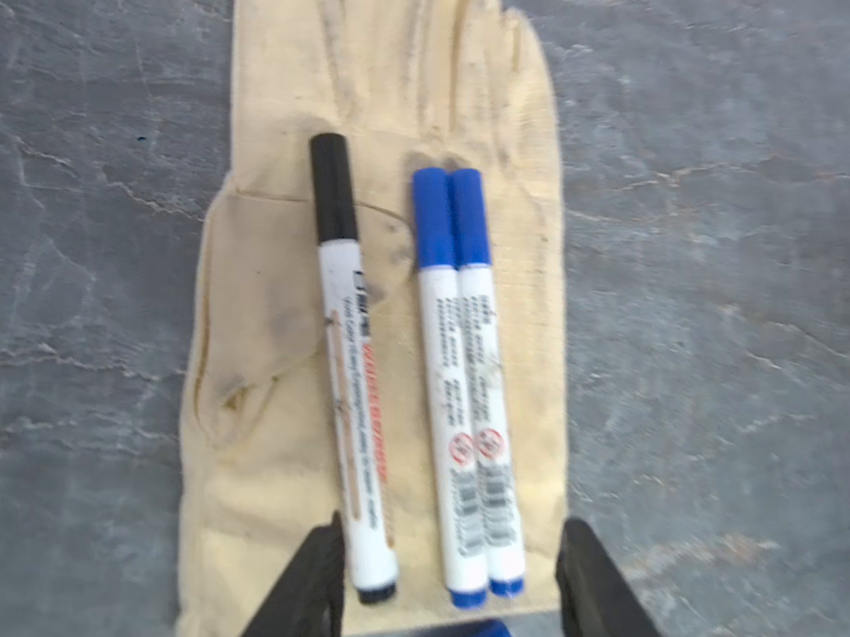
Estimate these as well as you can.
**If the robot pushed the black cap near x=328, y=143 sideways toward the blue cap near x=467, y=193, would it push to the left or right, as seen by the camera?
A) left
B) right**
B

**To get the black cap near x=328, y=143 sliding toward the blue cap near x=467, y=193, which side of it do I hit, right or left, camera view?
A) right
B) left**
B

